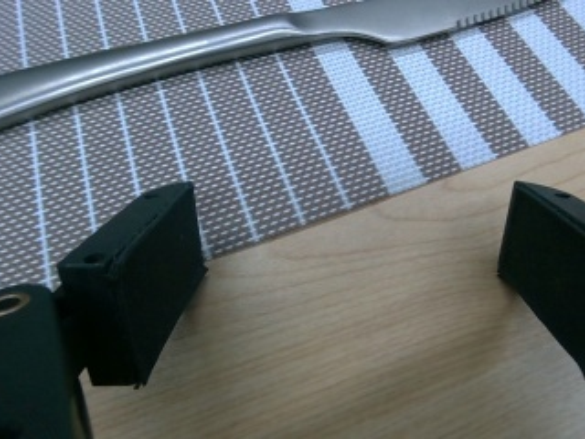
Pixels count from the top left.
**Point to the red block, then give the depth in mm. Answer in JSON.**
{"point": null, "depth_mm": null}

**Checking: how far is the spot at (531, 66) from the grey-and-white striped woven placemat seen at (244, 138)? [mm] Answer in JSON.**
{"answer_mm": 95}

